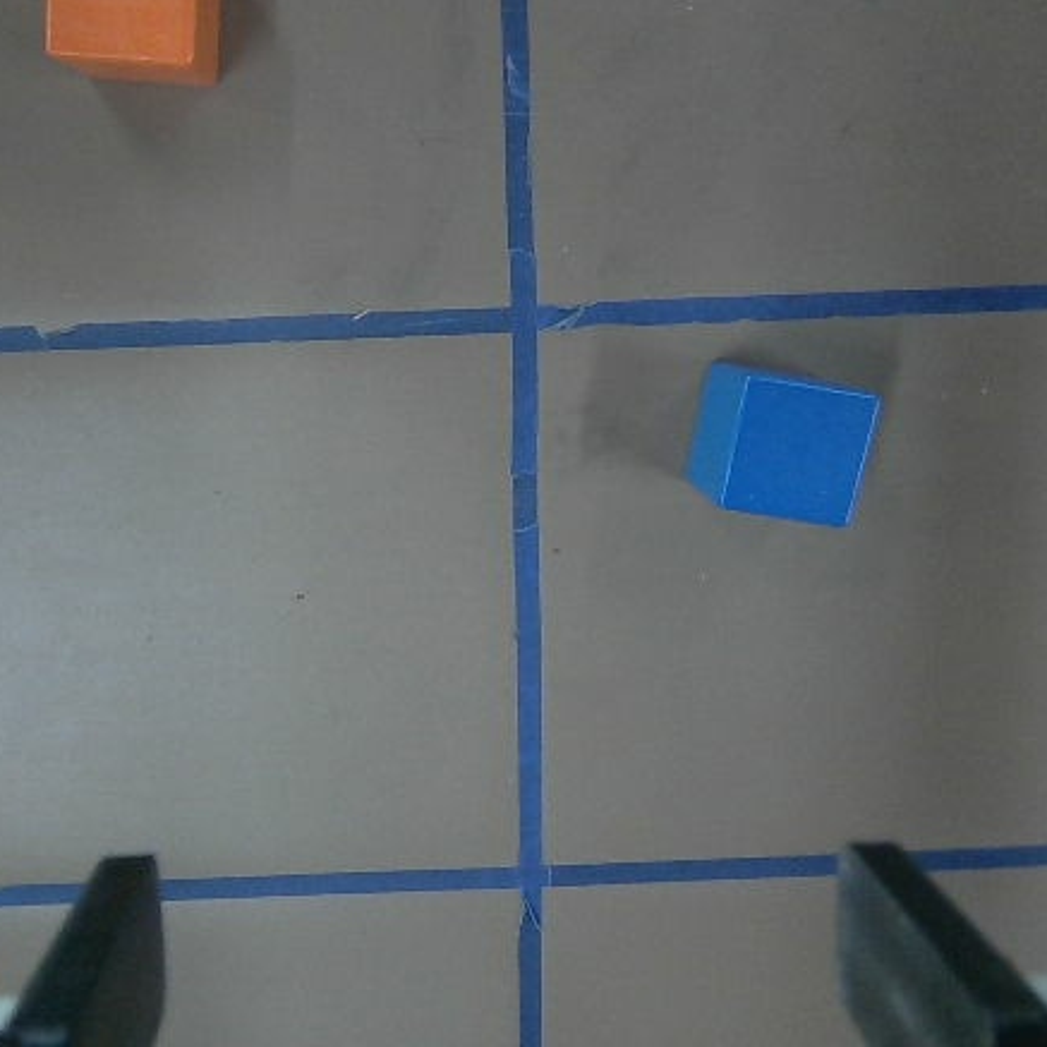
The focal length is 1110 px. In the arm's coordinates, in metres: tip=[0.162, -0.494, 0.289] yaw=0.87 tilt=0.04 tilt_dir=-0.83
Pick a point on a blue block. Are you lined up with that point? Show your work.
Blue block: pixel (779, 442)
Where the gripper would land: (445, 523)
Error right in the picture ≈ 0.117 m
Error up in the picture ≈ 0.036 m
Picture right, in the arm's axes = (cos(yaw), sin(yaw)) = (cos(0.87), sin(0.87)) = (0.645, 0.764)
Picture up, in the arm's axes = (-sin(yaw), cos(yaw)) = (-0.764, 0.645)
Move = error right · picture right + error up · picture up = 0.117 · (0.645, 0.764) + 0.036 · (-0.764, 0.645) = (0.048, 0.113) m
Goal = tip + move = (0.162, -0.494) + (0.048, 0.113) = (0.210, -0.381) m
Distance to move = √(0.048² + 0.113²) = 0.123 m
Lined up (within 0.02 m)? 0.123 ≥ 0.02, so no
